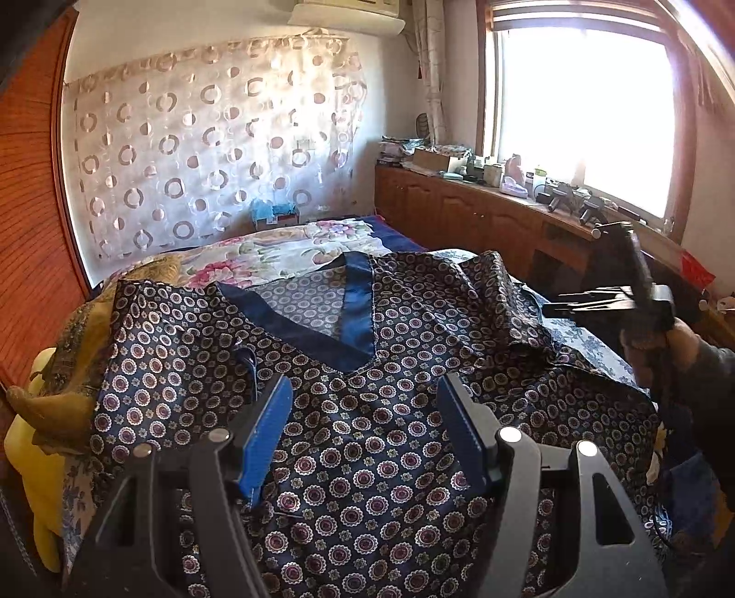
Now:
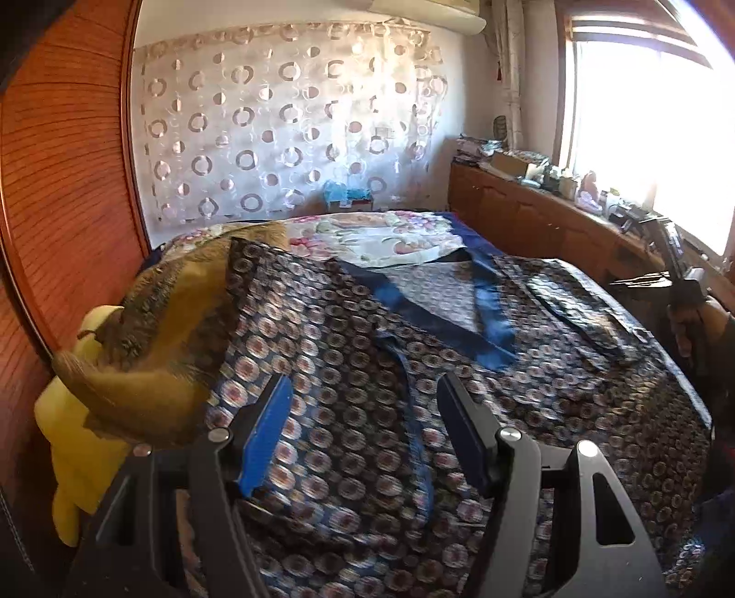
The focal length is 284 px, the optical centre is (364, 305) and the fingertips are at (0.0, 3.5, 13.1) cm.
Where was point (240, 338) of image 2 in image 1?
[113, 361]
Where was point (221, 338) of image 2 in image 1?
[106, 363]
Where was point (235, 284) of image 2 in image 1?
[115, 320]
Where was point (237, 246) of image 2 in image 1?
[120, 287]
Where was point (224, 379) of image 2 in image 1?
[104, 392]
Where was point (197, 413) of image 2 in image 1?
[89, 419]
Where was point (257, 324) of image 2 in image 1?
[129, 348]
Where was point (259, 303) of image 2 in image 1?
[130, 332]
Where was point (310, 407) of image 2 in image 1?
[174, 412]
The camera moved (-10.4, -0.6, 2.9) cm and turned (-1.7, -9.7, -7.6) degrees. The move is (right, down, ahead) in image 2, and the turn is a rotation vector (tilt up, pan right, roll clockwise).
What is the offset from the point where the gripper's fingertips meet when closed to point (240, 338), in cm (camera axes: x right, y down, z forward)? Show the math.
Match in image 1: (113, 361)
Lens distortion: too large to triangulate
Estimated depth ≈ 17.2 cm
Right of the camera ≈ -8.1 cm
Down from the camera ≈ 2.1 cm
Offset = (right, down, depth) − fingertips = (-8.1, 2.1, 17.2) − (0.0, 3.5, 13.1) = (-8.1, -1.4, 4.1) cm
Is that point where the fingertips would close? no
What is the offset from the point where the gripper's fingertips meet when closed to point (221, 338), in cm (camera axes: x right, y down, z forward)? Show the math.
Match in image 1: (106, 363)
Lens distortion: too large to triangulate
Estimated depth ≈ 17.8 cm
Right of the camera ≈ -10.0 cm
Down from the camera ≈ 2.3 cm
Offset = (right, down, depth) − fingertips = (-10.0, 2.3, 17.8) − (0.0, 3.5, 13.1) = (-10.0, -1.2, 4.7) cm
Is that point where the fingertips would close? no
